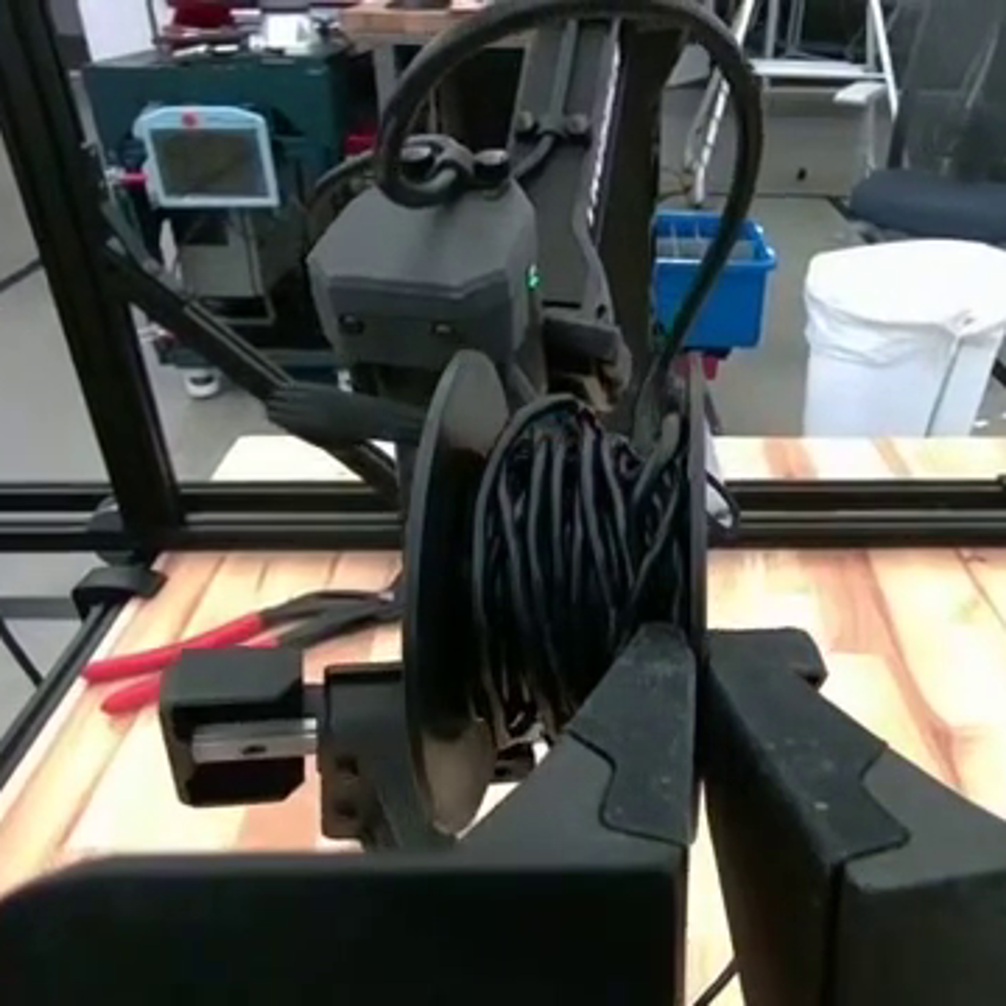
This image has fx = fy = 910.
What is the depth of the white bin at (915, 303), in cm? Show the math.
True size ≈ 38.0 cm
Opposite edges: (808, 338), (1001, 338)
Size in the image = 1001 - 808 = 193 px
Distance = focal length * true size / size in the image = 910 * 38.0 / 193 = 179.2 cm
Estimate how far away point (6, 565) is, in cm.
192.1
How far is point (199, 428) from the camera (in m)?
2.45
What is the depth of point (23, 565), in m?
1.92
